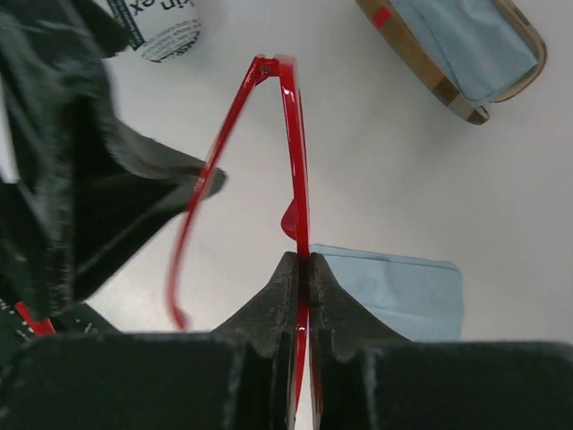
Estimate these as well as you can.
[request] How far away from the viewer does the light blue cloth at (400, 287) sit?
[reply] Approximately 12.2 inches.
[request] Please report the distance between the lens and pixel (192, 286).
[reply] About 12.6 inches.
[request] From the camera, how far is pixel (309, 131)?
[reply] Depth: 12.6 inches.
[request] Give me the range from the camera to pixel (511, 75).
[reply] About 11.2 inches.
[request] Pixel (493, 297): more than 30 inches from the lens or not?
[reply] no
